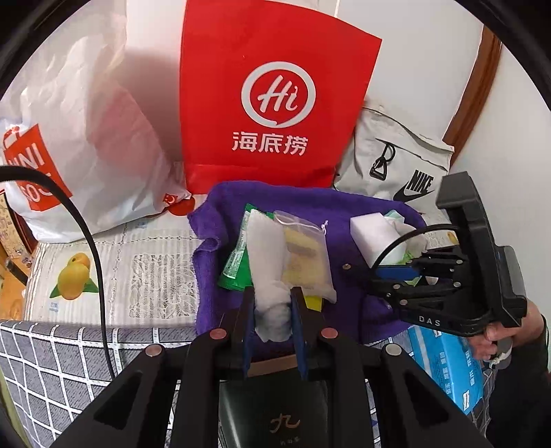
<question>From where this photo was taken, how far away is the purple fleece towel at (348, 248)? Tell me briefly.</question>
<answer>The z-distance from the camera to the purple fleece towel at (348, 248) is 28.3 cm.</answer>
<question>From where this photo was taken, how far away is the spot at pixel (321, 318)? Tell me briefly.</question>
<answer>The z-distance from the camera to the spot at pixel (321, 318) is 9.0 cm.</answer>
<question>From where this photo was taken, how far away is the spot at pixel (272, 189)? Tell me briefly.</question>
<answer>The z-distance from the camera to the spot at pixel (272, 189) is 28.2 cm.</answer>
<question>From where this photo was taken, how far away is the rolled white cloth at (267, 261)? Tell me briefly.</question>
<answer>The z-distance from the camera to the rolled white cloth at (267, 261) is 12.9 cm.</answer>
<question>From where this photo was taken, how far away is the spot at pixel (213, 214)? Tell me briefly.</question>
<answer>The z-distance from the camera to the spot at pixel (213, 214) is 22.9 cm.</answer>
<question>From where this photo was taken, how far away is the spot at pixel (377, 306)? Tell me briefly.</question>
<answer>The z-distance from the camera to the spot at pixel (377, 306) is 23.0 cm.</answer>
